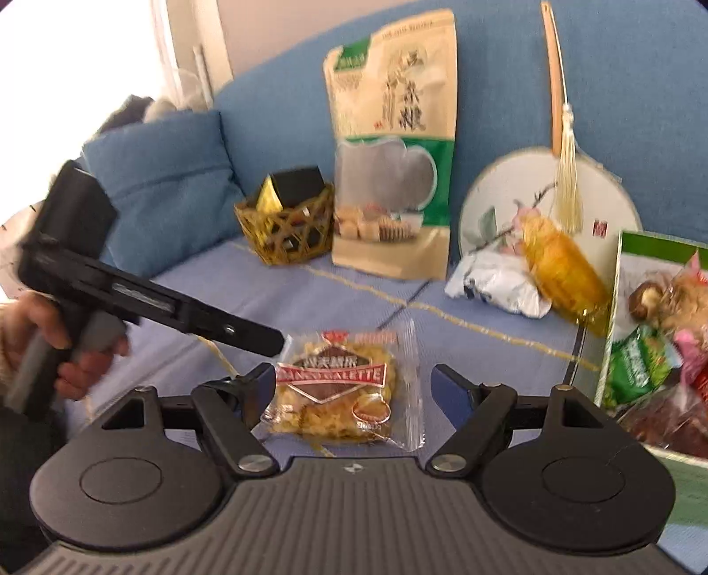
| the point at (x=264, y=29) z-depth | 53.3 centimeters |
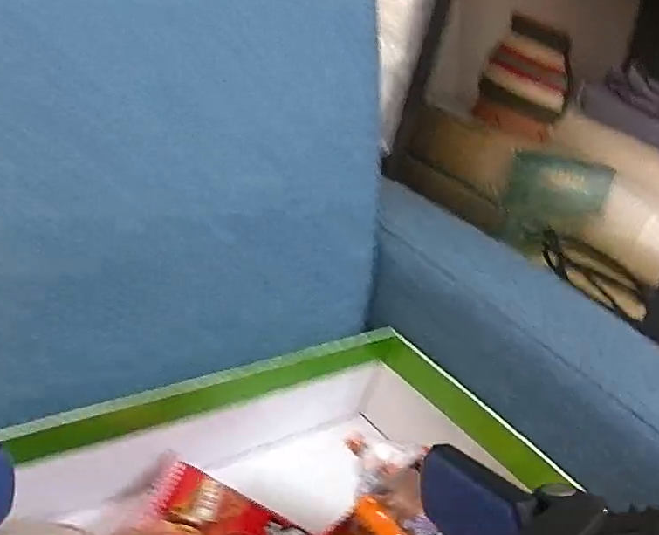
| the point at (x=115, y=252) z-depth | 27.5 centimeters |
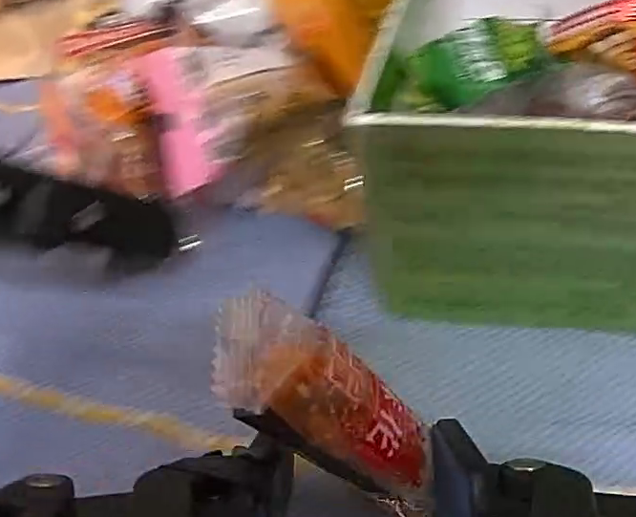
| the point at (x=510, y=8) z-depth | 34.2 centimeters |
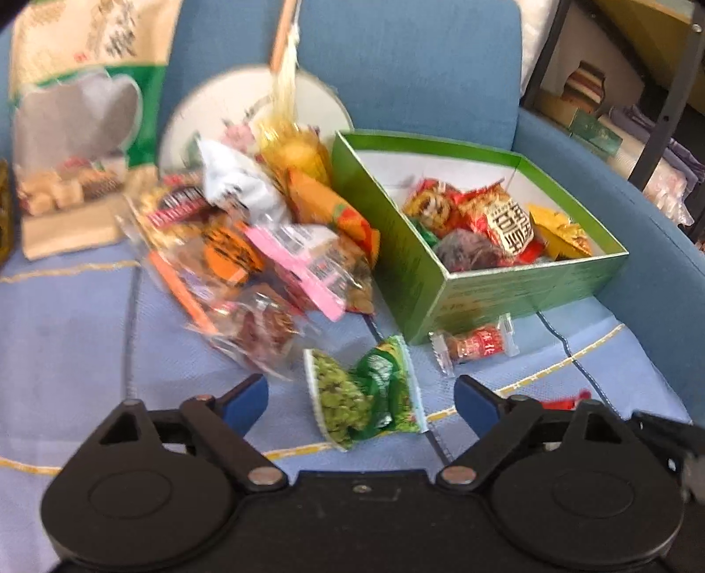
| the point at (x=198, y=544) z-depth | 3.8 centimeters |
